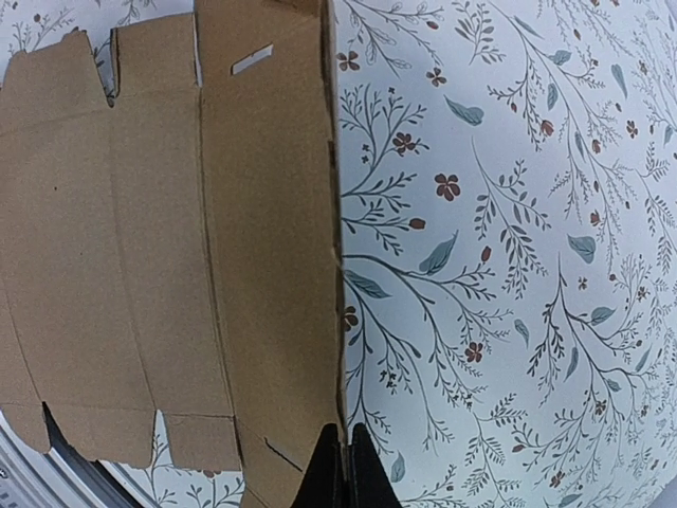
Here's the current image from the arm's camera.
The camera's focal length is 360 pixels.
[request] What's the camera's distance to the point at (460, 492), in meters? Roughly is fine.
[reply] The point at (460, 492) sits about 0.22 meters away.
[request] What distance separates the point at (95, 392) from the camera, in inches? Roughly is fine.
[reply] About 7 inches.
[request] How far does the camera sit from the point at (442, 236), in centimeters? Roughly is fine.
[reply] The camera is 20 centimeters from the point at (442, 236).
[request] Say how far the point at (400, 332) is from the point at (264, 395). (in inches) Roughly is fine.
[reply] It's about 3 inches.
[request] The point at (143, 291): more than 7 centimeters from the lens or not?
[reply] yep
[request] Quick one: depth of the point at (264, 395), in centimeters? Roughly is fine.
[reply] Looks like 16 centimeters.
